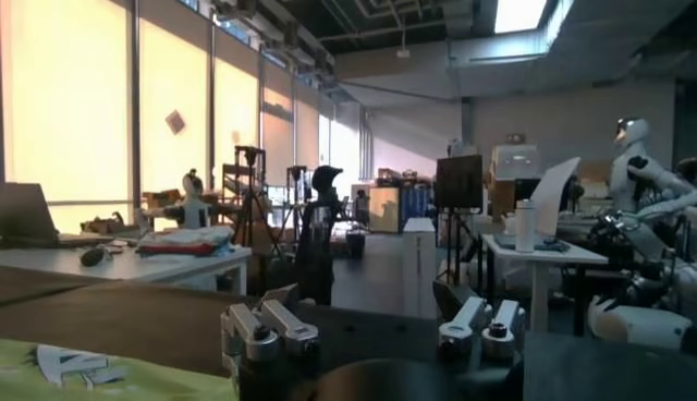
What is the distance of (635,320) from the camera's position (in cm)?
221.7

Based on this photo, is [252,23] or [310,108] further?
[310,108]

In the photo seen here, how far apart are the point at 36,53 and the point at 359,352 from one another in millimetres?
4262

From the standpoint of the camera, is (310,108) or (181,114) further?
(310,108)

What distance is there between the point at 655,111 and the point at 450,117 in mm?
3837

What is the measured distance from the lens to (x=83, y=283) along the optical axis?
0.896 meters

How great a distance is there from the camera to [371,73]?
7.025m

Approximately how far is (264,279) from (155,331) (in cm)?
150.5

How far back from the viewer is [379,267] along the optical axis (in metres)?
4.781

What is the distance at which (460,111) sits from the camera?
771.2cm

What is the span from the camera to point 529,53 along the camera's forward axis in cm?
604.3

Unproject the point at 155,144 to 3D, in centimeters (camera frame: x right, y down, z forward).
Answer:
(-243.6, -77.1, 445.3)

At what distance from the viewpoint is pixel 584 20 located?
4807 mm

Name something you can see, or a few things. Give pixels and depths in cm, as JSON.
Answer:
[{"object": "shirt", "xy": [99, 376], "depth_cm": 41.8}]

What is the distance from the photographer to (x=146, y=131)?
433.2cm

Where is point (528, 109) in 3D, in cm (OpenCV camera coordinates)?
(371.3, -200.8, 741.8)

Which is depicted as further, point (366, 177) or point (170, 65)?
point (366, 177)

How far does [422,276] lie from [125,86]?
4.246 m
